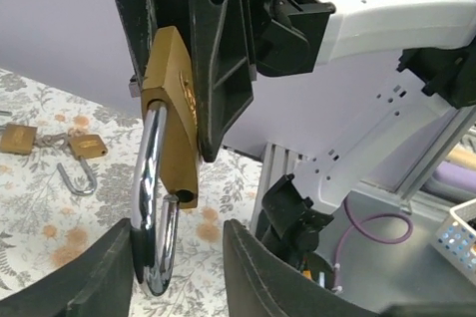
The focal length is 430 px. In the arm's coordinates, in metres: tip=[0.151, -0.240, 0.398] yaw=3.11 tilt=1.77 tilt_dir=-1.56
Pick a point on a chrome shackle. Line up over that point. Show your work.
Chrome shackle: pixel (152, 205)
Going straight down, the gripper lands at: (178, 227)
Error right in the image: about -0.011 m
Error up in the image: about -0.003 m
Image right, in the arm's axes = (cos(yaw), sin(yaw)) = (cos(3.11), sin(3.11)) = (-1.000, 0.032)
Image up, in the arm's axes = (-sin(yaw), cos(yaw)) = (-0.032, -1.000)
Move = error right * image right + error up * image up = -0.011 * (-1.000, 0.032) + (-0.003) * (-0.032, -1.000) = (0.011, 0.003) m
Target = tip + move = (0.151, -0.240) + (0.011, 0.003) = (0.162, -0.237) m
Distance to move = sqrt(0.011^2 + 0.003^2) = 0.011 m
Lined up before moving (within 0.02 m)? 0.011 < 0.02, so yes
